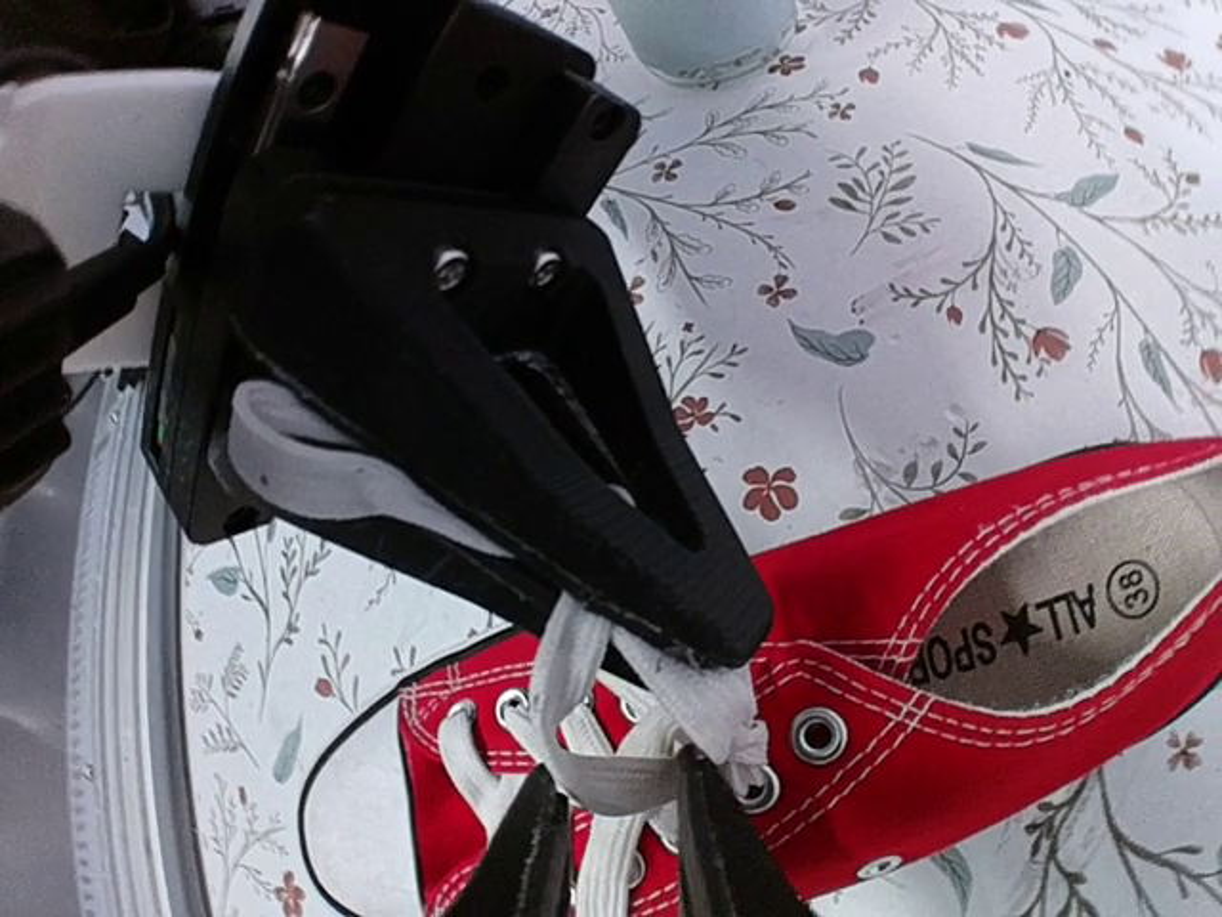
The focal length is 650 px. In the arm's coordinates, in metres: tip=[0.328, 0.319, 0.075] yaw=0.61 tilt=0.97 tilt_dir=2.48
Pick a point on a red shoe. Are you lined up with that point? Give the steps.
Red shoe: pixel (974, 644)
Where the gripper would land if lowered straight down: (622, 787)
Gap right in the image ≈ 0.061 m
Gap up in the image ≈ 0.021 m
Image right, in the arm's axes = (cos(yaw), sin(yaw)) = (cos(0.61), sin(0.61)) = (0.820, 0.573)
Image up, in the arm's axes = (-sin(yaw), cos(yaw)) = (-0.573, 0.820)
Move = gap right * image right + gap up * image up = 0.061 * (0.820, 0.573) + 0.021 * (-0.573, 0.820) = (0.038, 0.052) m
New position = tip + move = (0.328, 0.319) + (0.038, 0.052) = (0.366, 0.371) m
Length of the move = sqrt(0.038^2 + 0.052^2) = 0.064 m
Lined up (within 0.02 m)? 0.064 >= 0.02, so no
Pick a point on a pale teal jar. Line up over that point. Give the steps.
Pale teal jar: pixel (697, 42)
Where the gripper would land if lowered straight down: (622, 787)
Gap right in the image ≈ 0.026 m
Gap up in the image ≈ 0.265 m
Image right, in the arm's axes = (cos(yaw), sin(yaw)) = (cos(0.61), sin(0.61)) = (0.820, 0.573)
Image up, in the arm's axes = (-sin(yaw), cos(yaw)) = (-0.573, 0.820)
Move = gap right * image right + gap up * image up = 0.026 * (0.820, 0.573) + 0.265 * (-0.573, 0.820) = (-0.131, 0.232) m
New position = tip + move = (0.328, 0.319) + (-0.131, 0.232) = (0.197, 0.551) m
Length of the move = sqrt((-0.131)^2 + 0.232^2) = 0.266 m
Lined up before the move (within 0.02 m)? 0.266 >= 0.02, so no
